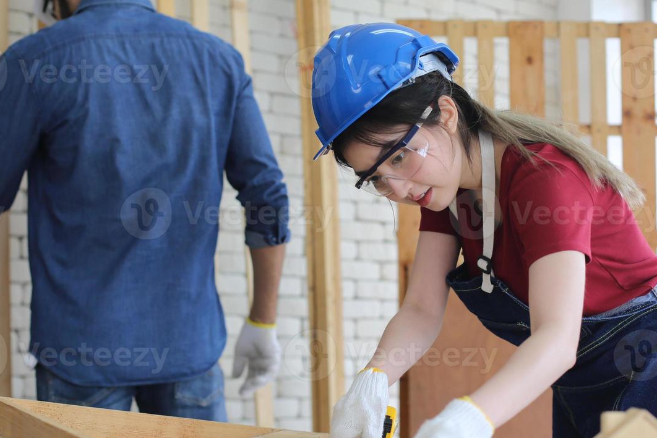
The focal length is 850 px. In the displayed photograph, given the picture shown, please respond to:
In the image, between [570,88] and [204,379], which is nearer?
[204,379]

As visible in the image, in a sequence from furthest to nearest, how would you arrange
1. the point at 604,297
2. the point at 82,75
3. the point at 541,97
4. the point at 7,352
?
the point at 541,97
the point at 7,352
the point at 82,75
the point at 604,297

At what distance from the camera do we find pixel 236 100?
2.33 metres

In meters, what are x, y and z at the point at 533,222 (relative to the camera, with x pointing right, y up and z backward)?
(0.31, -0.01, -1.30)

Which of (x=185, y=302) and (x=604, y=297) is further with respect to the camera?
(x=185, y=302)

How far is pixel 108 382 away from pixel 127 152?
0.57 m

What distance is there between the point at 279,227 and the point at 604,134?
1.71 m

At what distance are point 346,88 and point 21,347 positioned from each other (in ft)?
7.09

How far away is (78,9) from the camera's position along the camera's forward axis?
227cm

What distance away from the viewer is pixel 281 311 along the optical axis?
3730 mm

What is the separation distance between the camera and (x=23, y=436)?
1.15m

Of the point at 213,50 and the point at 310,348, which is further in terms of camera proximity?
the point at 310,348

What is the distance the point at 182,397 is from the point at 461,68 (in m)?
1.76

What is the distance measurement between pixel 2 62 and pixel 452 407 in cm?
157

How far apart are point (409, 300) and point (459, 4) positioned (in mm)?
3176

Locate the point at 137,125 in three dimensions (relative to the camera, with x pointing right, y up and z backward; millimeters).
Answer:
(-485, 238, -2181)

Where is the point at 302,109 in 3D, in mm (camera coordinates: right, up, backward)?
(-105, 447, -3503)

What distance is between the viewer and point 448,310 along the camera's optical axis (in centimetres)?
296

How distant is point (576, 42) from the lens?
3424 millimetres

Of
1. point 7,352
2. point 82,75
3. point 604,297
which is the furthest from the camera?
point 7,352

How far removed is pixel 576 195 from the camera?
1.35 metres

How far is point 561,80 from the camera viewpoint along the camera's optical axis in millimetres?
3470

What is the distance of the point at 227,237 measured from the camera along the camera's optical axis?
3.57 meters
